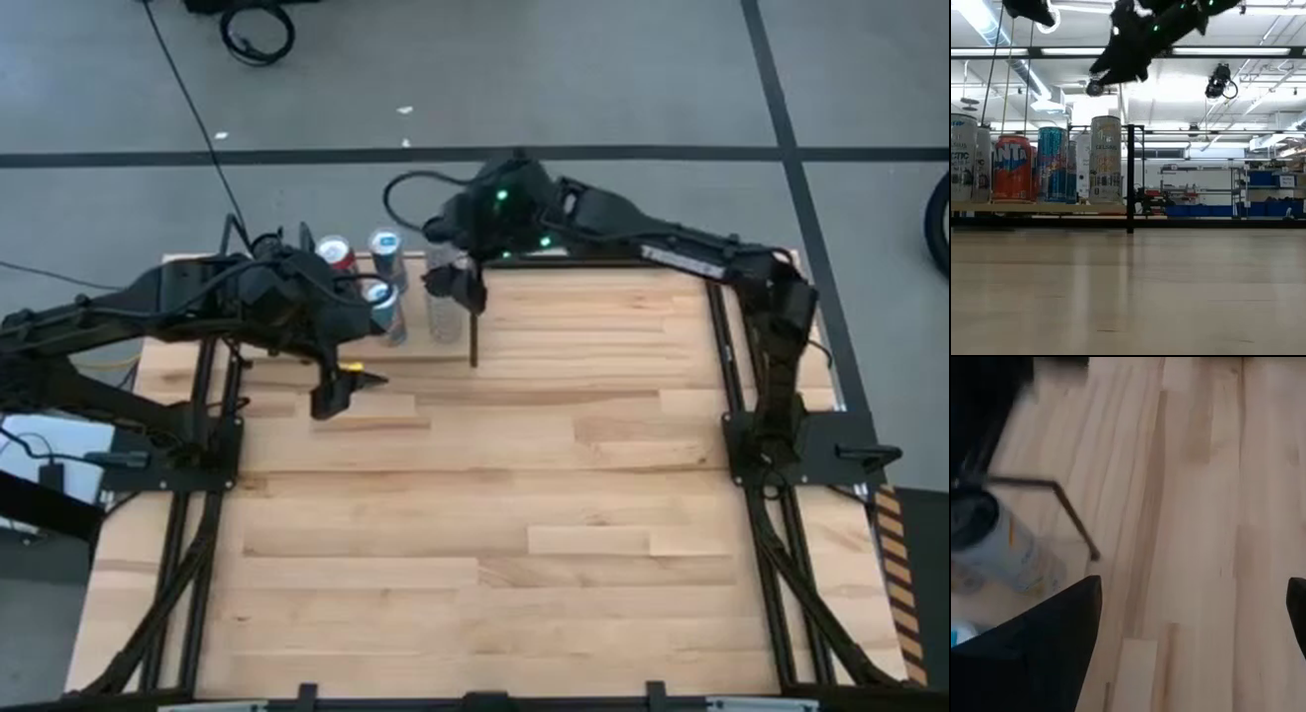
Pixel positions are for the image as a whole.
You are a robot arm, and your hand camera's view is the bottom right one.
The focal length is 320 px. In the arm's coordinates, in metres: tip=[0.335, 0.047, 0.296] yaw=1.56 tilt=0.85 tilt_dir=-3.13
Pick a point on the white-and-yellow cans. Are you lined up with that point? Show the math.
White-and-yellow cans: pixel (984, 531)
Spot straight below the gripper: (1192, 678)
Error right in the picture ~ -0.153 m
Error up in the picture ~ 0.081 m
Picture right, in the arm's axes = (cos(yaw), sin(yaw)) = (cos(1.56), sin(1.56)) = (0.011, 1.000)
Picture up, in the arm's axes = (-sin(yaw), cos(yaw)) = (-1.000, 0.011)
Move = error right * picture right + error up * picture up = -0.153 * (0.011, 1.000) + 0.081 * (-1.000, 0.011) = (-0.083, -0.152) m
Target = tip + move = (0.335, 0.047) + (-0.083, -0.152) = (0.252, -0.105) m
Length of the move = sqrt((-0.083)**2 + (-0.152)**2) = 0.173 m
Lined up (within 0.02 m)? 0.173 >= 0.02, so no
